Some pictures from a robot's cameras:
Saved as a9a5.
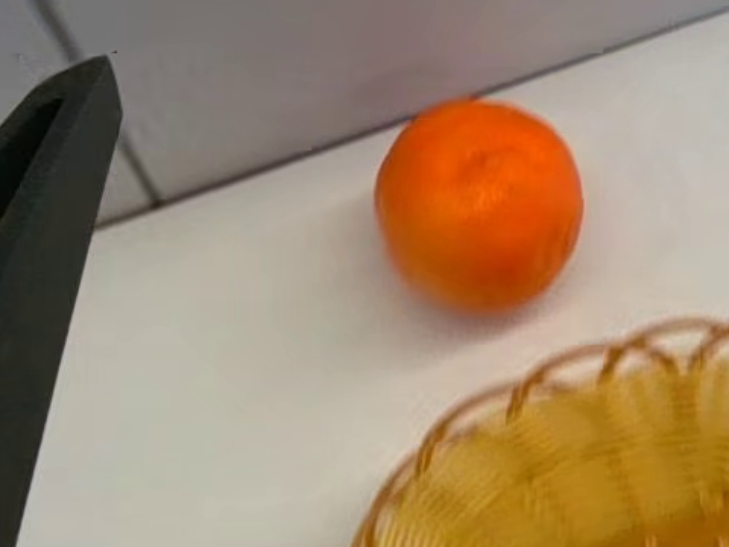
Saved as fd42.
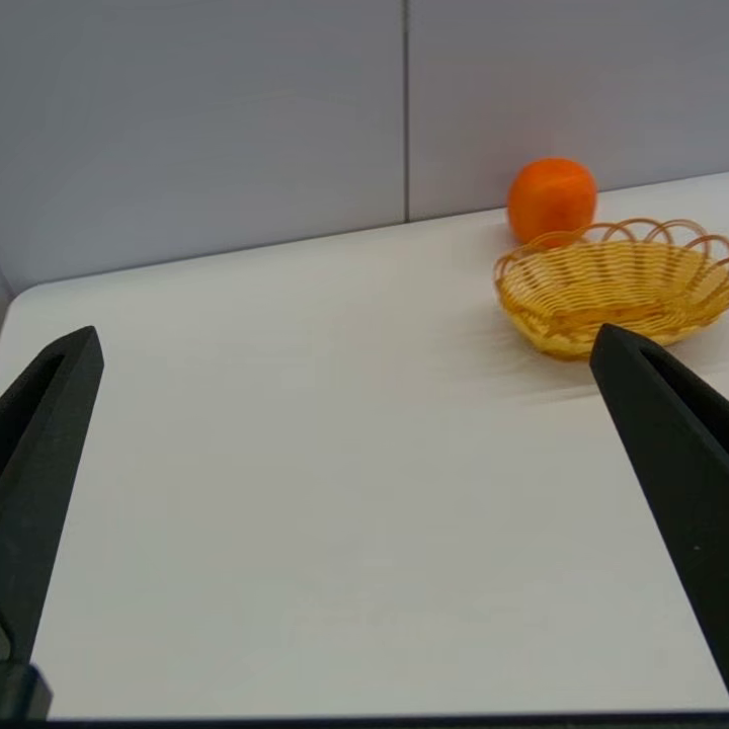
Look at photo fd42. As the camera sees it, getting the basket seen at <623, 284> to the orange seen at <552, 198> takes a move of 47mm left, 75mm up and 26mm forward.
